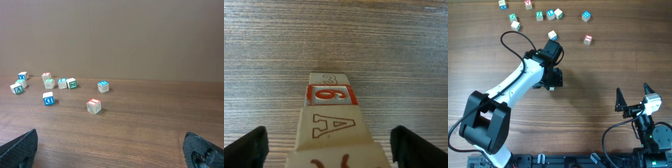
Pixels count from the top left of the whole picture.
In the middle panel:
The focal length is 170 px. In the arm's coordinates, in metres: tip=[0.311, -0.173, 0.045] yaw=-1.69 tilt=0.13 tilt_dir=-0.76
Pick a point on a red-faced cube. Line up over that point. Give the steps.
Red-faced cube: at (331, 94)
Spot straight below the gripper: (326, 91)
Offset right in the picture ≈ 0.000 m
Offset up in the picture ≈ 0.021 m
Picture right, in the arm's axes = (cos(yaw), sin(yaw)) = (cos(-1.69), sin(-1.69)) = (-0.119, -0.993)
Picture up, in the arm's axes = (-sin(yaw), cos(yaw)) = (0.993, -0.119)
Move = offset right × picture right + offset up × picture up = 0.000 × (-0.119, -0.993) + 0.021 × (0.993, -0.119) = (0.021, -0.002) m
Target = tip + move = (0.311, -0.173) + (0.021, -0.002) = (0.332, -0.175) m
Length of the move = √(0.021² + (-0.002)²) = 0.021 m
Lined up before moving (within 0.02 m)? 0.021 ≥ 0.02, so no
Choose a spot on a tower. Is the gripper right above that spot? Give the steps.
Tower: at (331, 124)
Spot straight below the gripper: (326, 91)
Offset right in the picture ≈ -0.001 m
Offset up in the picture ≈ 0.020 m (measured in the arm's xy plane; from this camera angle, the point appears below the landing spot)
Picture right, in the arm's axes = (cos(yaw), sin(yaw)) = (cos(-1.69), sin(-1.69)) = (-0.119, -0.993)
Picture up, in the arm's axes = (-sin(yaw), cos(yaw)) = (0.993, -0.119)
Move = offset right × picture right + offset up × picture up = -0.001 × (-0.119, -0.993) + 0.020 × (0.993, -0.119) = (0.020, -0.001) m
Target = tip + move = (0.311, -0.173) + (0.020, -0.001) = (0.331, -0.174) m
Length of the move = √(0.020² + (-0.001)²) = 0.02002 m
Lined up (within 0.02 m)? 0.02002 ≥ 0.02, so no
